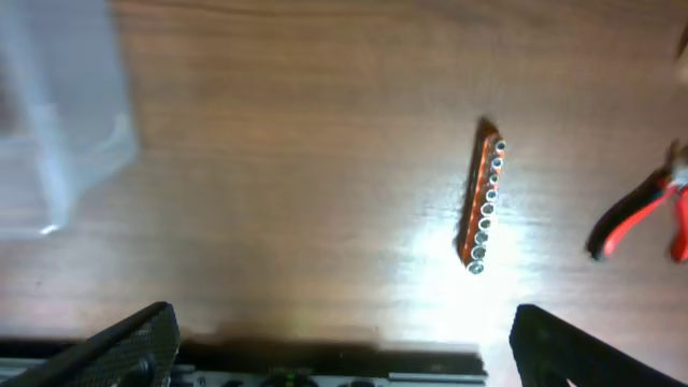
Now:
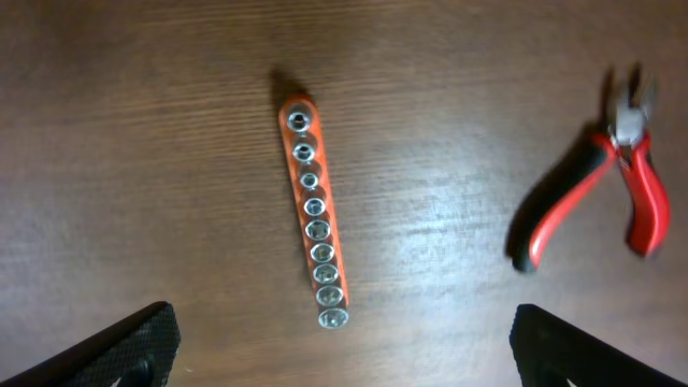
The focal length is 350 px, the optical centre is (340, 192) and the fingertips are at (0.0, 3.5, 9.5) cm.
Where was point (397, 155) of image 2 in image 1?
[535, 173]
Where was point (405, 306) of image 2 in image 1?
[512, 273]
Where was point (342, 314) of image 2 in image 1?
[482, 267]
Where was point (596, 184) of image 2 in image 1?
[654, 210]
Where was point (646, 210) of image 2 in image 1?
[684, 232]
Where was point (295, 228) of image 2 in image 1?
[462, 208]
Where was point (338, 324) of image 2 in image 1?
[478, 272]
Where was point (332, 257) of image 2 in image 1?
[490, 228]
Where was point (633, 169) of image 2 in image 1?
[682, 203]
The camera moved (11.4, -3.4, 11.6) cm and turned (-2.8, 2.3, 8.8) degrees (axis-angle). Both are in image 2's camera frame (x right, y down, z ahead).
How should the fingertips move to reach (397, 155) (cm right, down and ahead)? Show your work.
Same point in image 1: (535, 173)
Lens distortion: small
With the camera's turn undone = (535, 173) rotated by (2.8, -2.3, -8.8) degrees = (512, 128)
Disparity in x = 512 - 397 = 115 px
Pixels from centre = 512 - 340 = 172 px
Depth = (focal length * move right - pixels from centre * move ahead) / disparity = (350 * 11.4 - 172 * 11.6) / 115 = (3990 - 1995.2) / 115 = 1994.8 / 115 = 17.3 cm
Right of the camera = (x - centre x) * depth / focal length = (397 - 340) * 17.3 / 350 = 2.8 cm
Down from the camera = (y - centre y) * depth / focal length = (155 - 192) * 17.3 / 350 = -1.8 cm
From the fingertips = (right, down, depth) - fingertips = (2.8, -1.8, 17.3) - (0.0, 3.5, 9.5) = (2.8, -5.3, 7.8) cm
Would closing now pinch that exact spot? no
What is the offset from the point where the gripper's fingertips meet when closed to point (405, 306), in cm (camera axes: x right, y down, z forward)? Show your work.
Same point in image 1: (512, 273)
Lens distortion: small
With the camera's turn undone = (512, 273) rotated by (2.8, -2.3, -8.8) degrees = (502, 229)
Disparity in x = 502 - 405 = 97 px
Pixels from centre = 502 - 340 = 162 px
Depth = (focal length * move right - pixels from centre * move ahead) / disparity = (350 * 11.4 - 162 * 11.6) / 97 = (3990 - 1879.2) / 97 = 2110.8 / 97 = 21.8 cm
Right of the camera = (x - centre x) * depth / focal length = (405 - 340) * 21.8 / 350 = 4.0 cm
Down from the camera = (y - centre y) * depth / focal length = (306 - 192) * 21.8 / 350 = 7.1 cm
From the fingertips = (right, down, depth) - fingertips = (4.0, 7.1, 21.8) - (0.0, 3.5, 9.5) = (4.0, 3.6, 12.3) cm
Would closing now pinch that exact spot? no
